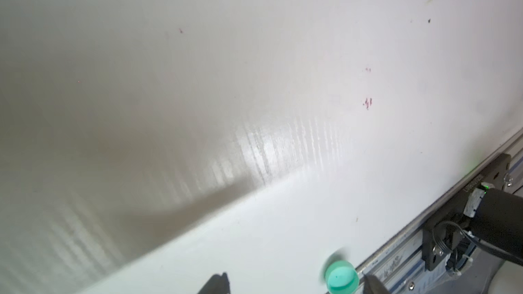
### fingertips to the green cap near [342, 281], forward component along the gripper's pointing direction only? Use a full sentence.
Only counting the approach direction, the green cap near [342, 281] is forward of the fingertip plane by 6.3cm.

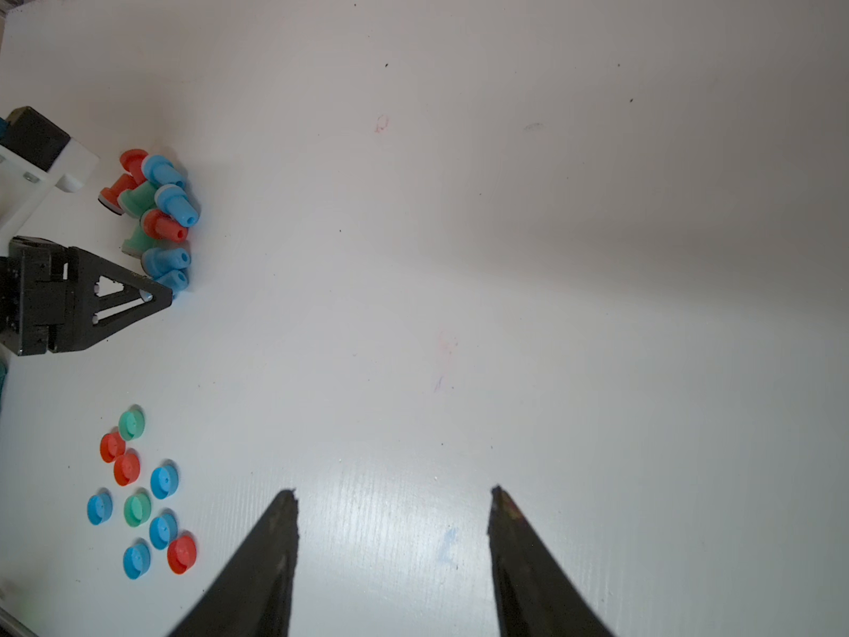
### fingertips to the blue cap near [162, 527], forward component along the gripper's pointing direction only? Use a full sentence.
Only counting the approach direction, the blue cap near [162, 527] is forward of the fingertip plane by 14.2cm.

